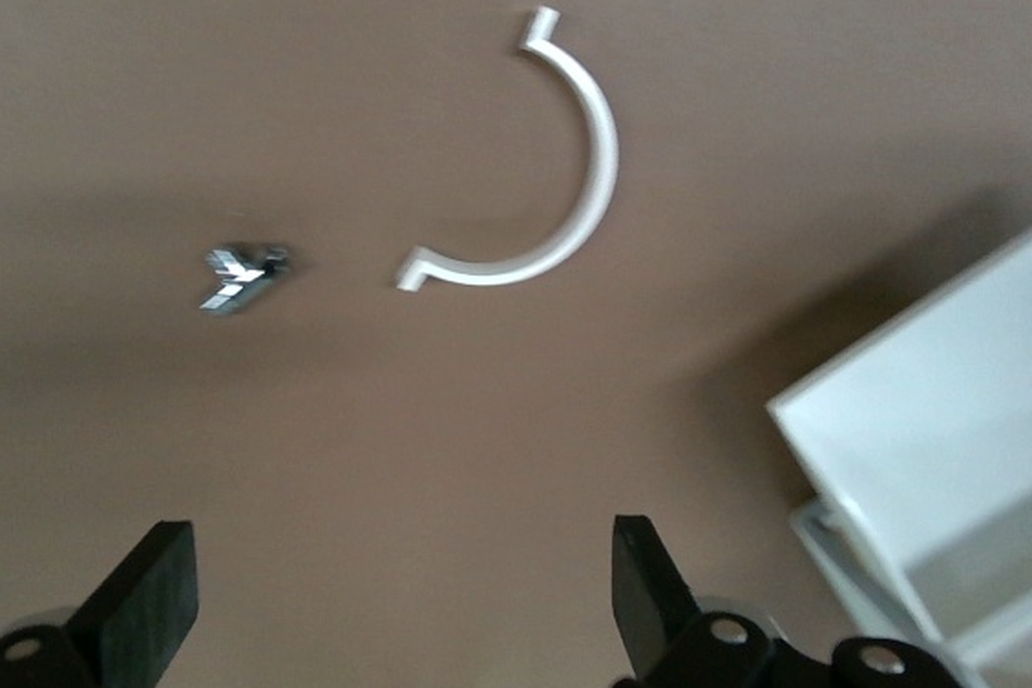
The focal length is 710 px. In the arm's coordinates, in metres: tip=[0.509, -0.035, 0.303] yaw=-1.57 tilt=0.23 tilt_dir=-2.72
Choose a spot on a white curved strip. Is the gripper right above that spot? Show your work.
White curved strip: at (424, 263)
Spot straight below the gripper: (390, 223)
Error right in the picture ≈ 0.021 m
Error up in the picture ≈ -0.022 m
Picture right, in the arm's axes = (cos(yaw), sin(yaw)) = (cos(-1.57), sin(-1.57)) = (0.001, -1.000)
Picture up, in the arm's axes = (-sin(yaw), cos(yaw)) = (1.000, 0.001)
Move = error right × picture right + error up × picture up = 0.021 × (0.001, -1.000) + (-0.022) × (1.000, 0.001) = (-0.022, -0.021) m
Goal = tip + move = (0.509, -0.035) + (-0.022, -0.021) = (0.487, -0.056) m
Distance to move = √((-0.022)² + (-0.021)²) = 0.030 m
Lined up (within 0.02 m)? 0.030 ≥ 0.02, so no
